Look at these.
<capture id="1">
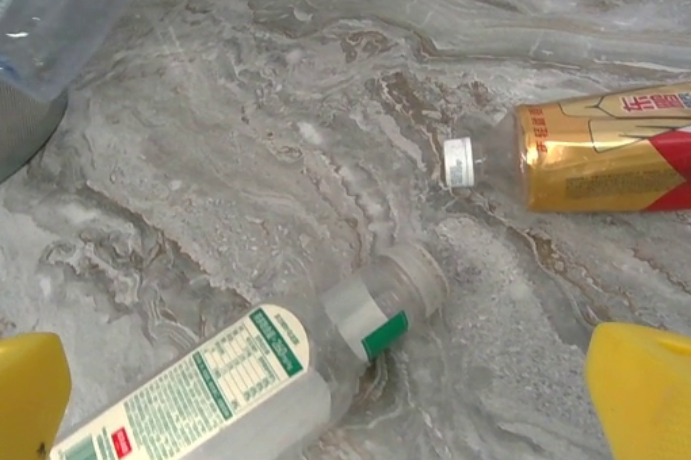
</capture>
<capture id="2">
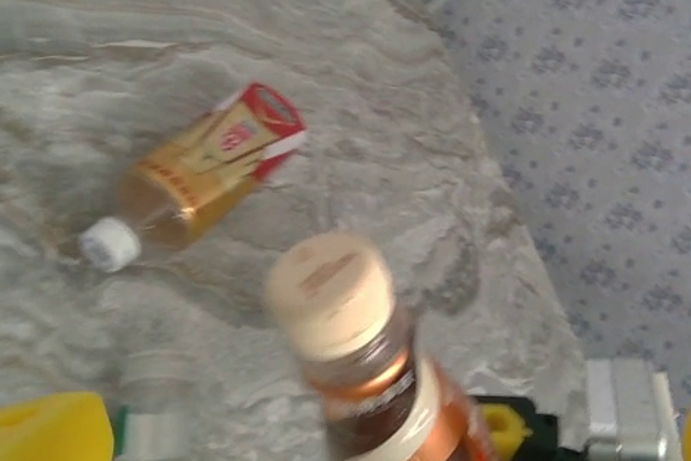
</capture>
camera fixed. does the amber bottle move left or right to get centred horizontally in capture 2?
Right.
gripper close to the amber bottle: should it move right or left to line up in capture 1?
Right.
